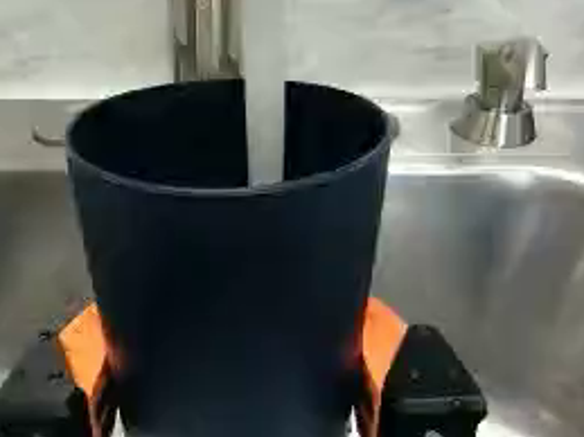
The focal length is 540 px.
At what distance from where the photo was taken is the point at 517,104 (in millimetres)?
367

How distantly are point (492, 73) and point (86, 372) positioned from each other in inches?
12.42

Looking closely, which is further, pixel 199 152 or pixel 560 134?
pixel 560 134

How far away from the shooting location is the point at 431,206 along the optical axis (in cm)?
35.9

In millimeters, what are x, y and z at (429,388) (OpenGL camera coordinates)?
(31, -39, -128)

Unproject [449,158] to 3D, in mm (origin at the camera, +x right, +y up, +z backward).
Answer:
(100, 38, -360)

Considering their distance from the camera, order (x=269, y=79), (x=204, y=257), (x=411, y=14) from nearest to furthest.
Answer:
(x=204, y=257), (x=269, y=79), (x=411, y=14)

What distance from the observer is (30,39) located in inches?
16.58

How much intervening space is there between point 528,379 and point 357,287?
329 millimetres

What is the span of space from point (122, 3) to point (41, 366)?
0.361m

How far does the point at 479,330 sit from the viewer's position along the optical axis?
1.287 ft

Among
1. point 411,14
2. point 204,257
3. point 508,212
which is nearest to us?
point 204,257

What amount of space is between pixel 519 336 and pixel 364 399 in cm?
27.6

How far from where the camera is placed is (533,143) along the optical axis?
37.7 centimetres

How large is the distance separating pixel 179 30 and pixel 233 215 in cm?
27.0

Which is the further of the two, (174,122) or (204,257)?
(174,122)

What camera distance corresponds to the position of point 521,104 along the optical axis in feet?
1.212

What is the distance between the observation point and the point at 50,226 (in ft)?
1.197

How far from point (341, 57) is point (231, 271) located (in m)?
0.372

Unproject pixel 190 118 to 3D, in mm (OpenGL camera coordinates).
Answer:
(-31, 31, -163)

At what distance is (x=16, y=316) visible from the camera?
39.6 cm

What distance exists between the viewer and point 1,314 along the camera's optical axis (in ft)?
1.294

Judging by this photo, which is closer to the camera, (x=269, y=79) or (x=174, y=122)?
(x=269, y=79)
